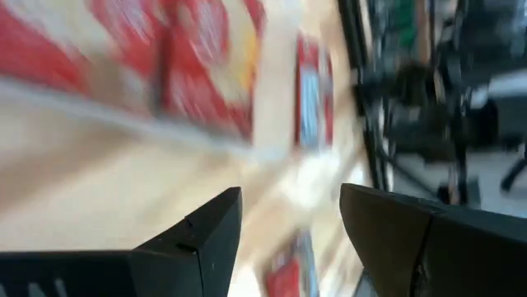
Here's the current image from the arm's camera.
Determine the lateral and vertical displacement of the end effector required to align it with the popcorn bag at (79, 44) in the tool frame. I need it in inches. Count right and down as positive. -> [-5.1, -2.4]
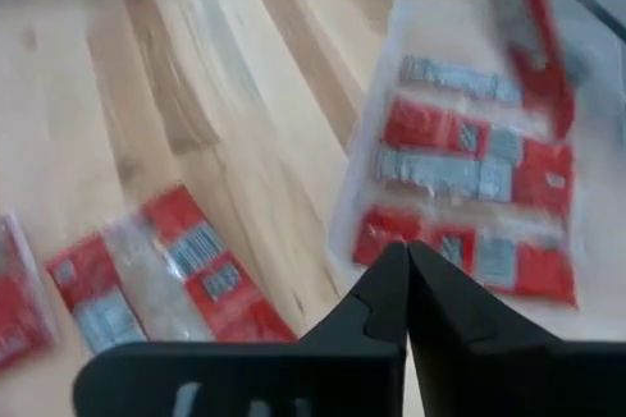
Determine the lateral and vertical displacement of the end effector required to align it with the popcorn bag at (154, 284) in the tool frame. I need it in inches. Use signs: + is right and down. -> [-6.2, +4.1]
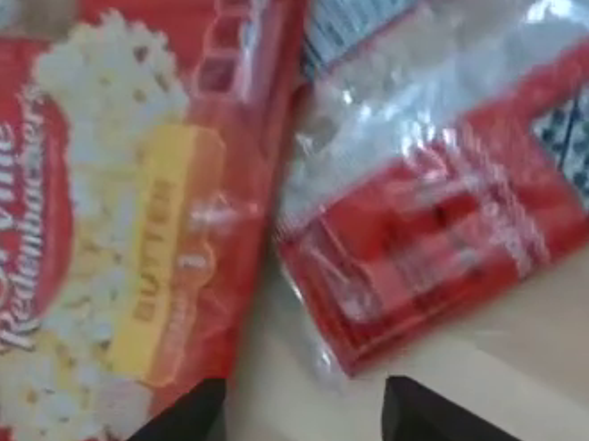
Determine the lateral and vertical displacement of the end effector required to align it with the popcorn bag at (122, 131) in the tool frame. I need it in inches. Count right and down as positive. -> [-1.7, -1.8]
